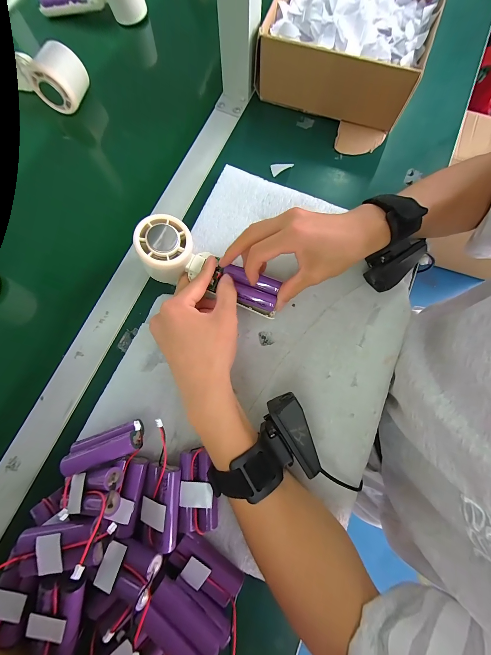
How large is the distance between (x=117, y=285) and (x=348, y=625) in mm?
368

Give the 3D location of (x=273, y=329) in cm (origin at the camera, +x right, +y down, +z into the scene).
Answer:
(3.2, 0.3, 29.6)

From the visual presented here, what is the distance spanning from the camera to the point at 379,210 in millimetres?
250

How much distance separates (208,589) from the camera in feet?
0.77

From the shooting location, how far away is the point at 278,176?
0.35m

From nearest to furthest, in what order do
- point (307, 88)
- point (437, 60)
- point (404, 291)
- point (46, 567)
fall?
1. point (46, 567)
2. point (404, 291)
3. point (307, 88)
4. point (437, 60)

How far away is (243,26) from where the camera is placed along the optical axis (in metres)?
0.30

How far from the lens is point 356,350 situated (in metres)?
0.29

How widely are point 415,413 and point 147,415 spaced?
26.1 cm

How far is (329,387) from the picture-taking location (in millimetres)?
277

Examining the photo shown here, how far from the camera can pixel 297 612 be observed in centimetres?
18.9

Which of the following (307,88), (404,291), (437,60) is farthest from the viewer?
(437,60)

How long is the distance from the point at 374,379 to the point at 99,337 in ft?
1.03

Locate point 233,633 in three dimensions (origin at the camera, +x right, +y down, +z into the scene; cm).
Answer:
(-1.0, 25.6, 21.4)

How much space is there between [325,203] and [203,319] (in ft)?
0.74

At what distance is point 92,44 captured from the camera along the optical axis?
1.445 ft

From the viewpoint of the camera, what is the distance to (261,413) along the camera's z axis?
0.27m

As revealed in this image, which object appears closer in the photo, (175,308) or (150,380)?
(175,308)

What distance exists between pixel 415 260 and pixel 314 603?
32.3 cm

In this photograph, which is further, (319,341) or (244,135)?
(244,135)

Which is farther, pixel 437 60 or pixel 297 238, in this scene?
pixel 437 60

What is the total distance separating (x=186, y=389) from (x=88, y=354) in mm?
148

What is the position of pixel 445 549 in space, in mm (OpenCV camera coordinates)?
(148, 165, 190)
